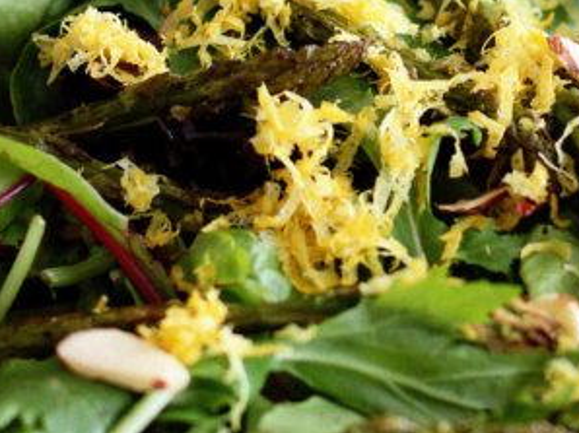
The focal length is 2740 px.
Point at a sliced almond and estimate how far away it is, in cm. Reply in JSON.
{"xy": [121, 360], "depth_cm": 39.2}
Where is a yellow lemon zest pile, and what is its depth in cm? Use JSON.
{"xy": [100, 47], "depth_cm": 43.6}
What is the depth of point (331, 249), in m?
0.410
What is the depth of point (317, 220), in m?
0.411
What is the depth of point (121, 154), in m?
0.445
